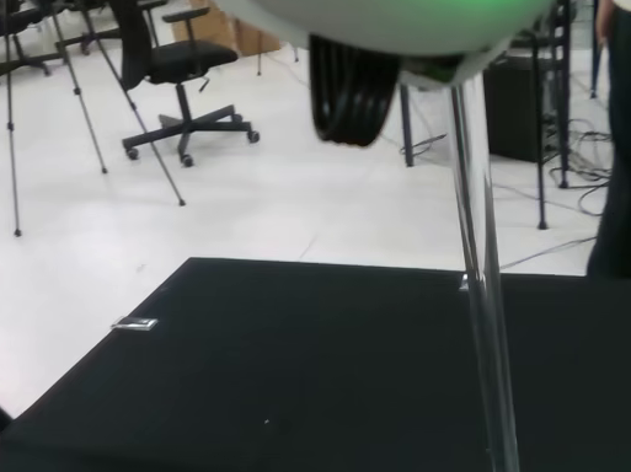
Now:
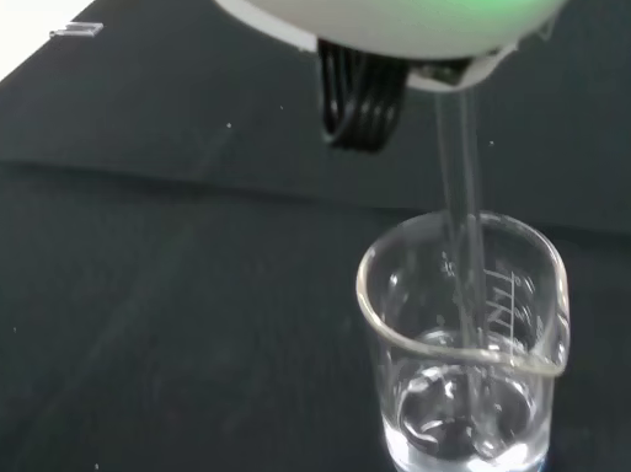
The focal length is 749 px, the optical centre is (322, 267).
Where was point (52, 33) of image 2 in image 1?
[113, 326]
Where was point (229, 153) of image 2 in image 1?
[268, 450]
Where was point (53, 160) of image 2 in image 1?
[117, 452]
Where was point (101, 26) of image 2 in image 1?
[156, 321]
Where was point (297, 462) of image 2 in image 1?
out of view
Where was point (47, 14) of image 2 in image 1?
[72, 254]
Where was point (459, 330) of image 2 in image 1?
out of view
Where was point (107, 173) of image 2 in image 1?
[164, 467]
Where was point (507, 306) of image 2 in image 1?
out of view
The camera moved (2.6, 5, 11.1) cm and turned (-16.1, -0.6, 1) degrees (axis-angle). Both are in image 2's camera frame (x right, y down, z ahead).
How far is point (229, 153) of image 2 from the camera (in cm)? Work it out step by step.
Match in image 1: (268, 450)
Lens distortion: small
Without the rotation = (268, 450) rotated by (16.1, 0.6, -1) degrees = (279, 237)
Parallax in y = 237 − 153 = 84 px
Pixels from centre = 237 − 267 = -30 px
Depth = (focal length × move down − pixels from centre × move ahead) / parallax = (749 × 5 − (-30) × 11.1) / 84 = (3745 − (-333)) / 84 = 4078 / 84 = 48.5 cm
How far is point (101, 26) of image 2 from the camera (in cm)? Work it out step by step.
Match in image 1: (156, 321)
Lens distortion: small
Without the rotation = (156, 321) rotated by (16.1, 0.6, -1) degrees = (160, 111)
Parallax in y = 111 − 26 = 85 px
Pixels from centre = 111 − 267 = -156 px
Depth = (focal length × move down − pixels from centre × move ahead) / parallax = (749 × 5 − (-156) × 11.1) / 85 = (3745 − (-1731.6)) / 85 = 5476.6 / 85 = 64.4 cm
